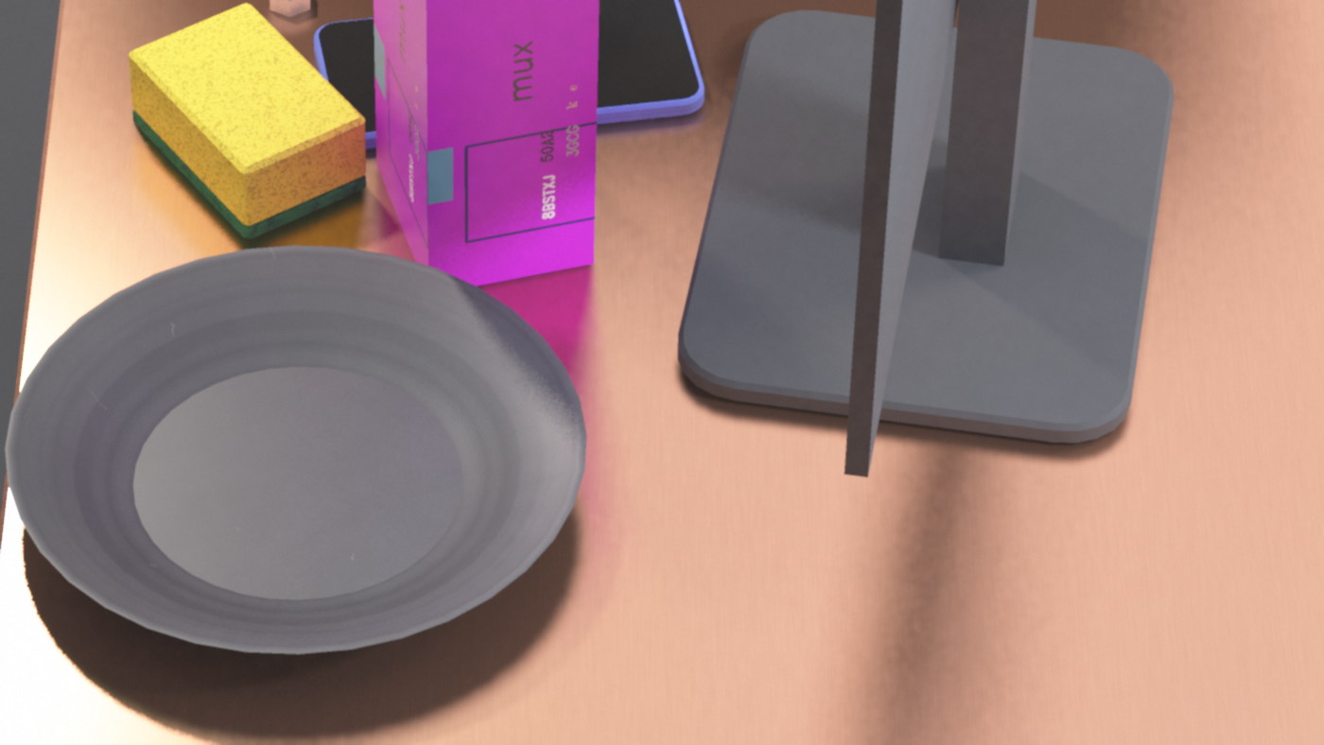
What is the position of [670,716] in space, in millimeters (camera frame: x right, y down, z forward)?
(3, 120, 1832)

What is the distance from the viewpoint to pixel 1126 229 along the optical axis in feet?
6.576

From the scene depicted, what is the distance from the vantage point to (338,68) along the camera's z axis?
206.3 cm

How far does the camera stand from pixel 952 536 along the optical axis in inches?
74.73

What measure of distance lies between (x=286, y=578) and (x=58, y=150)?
252 mm

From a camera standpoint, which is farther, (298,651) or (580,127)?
(580,127)

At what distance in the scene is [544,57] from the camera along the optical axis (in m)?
1.917

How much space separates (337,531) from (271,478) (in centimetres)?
3.6

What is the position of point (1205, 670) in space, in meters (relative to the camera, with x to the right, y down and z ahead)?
(0.191, 0.105, 1.854)

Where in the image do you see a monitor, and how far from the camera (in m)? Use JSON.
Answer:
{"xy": [988, 232], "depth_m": 1.977}

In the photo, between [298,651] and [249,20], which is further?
[249,20]

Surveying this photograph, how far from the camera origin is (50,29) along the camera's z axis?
3031mm

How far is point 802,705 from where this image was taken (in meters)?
1.837

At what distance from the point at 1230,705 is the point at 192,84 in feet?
1.552

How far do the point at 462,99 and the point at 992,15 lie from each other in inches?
7.69

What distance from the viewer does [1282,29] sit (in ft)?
6.914

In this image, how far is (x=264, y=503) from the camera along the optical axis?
189.6 centimetres
